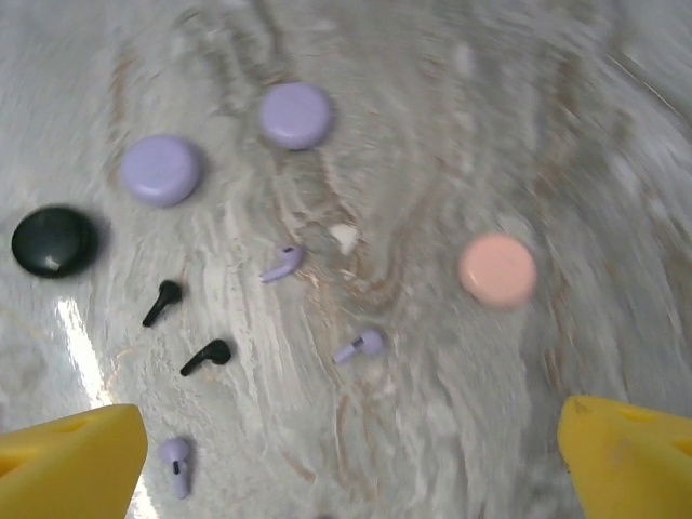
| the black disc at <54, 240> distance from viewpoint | 263 millimetres |
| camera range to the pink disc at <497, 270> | 271 millimetres |
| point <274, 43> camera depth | 330 millimetres |
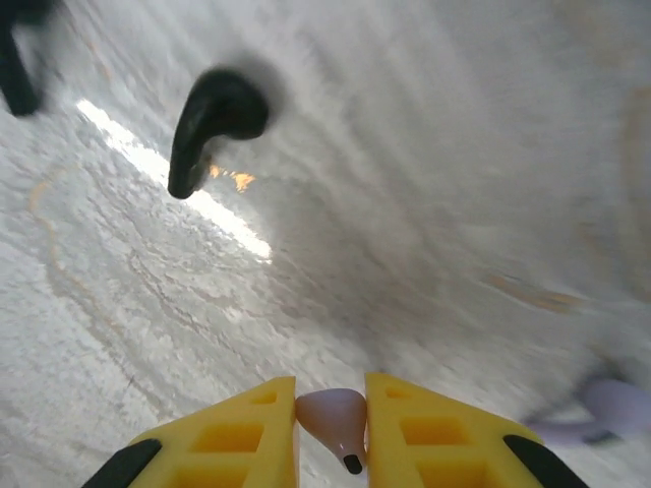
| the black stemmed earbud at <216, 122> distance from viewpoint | 79 millimetres |
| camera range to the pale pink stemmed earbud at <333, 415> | 88 millimetres |
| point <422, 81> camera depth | 83 millimetres |
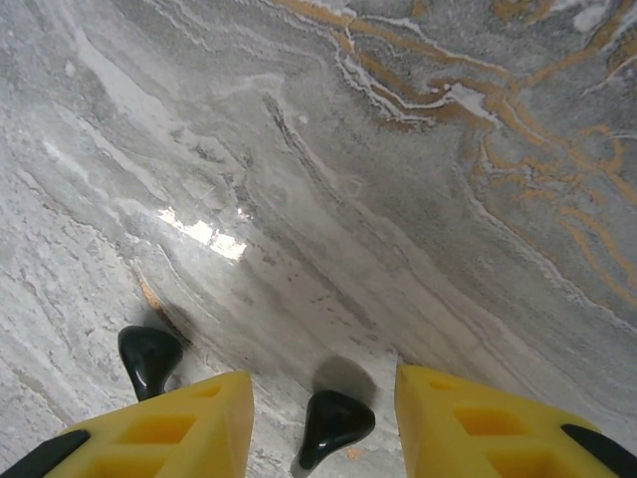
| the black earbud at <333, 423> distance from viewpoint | 90 millimetres |
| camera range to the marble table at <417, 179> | 78 millimetres |
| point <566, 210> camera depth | 75 millimetres |
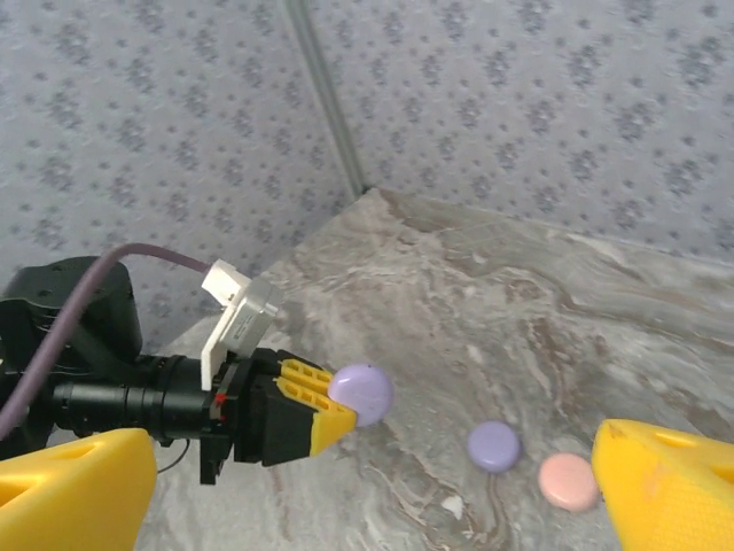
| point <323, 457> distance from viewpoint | 492 millimetres |
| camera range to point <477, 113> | 667 millimetres |
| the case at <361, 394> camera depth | 324 millimetres |
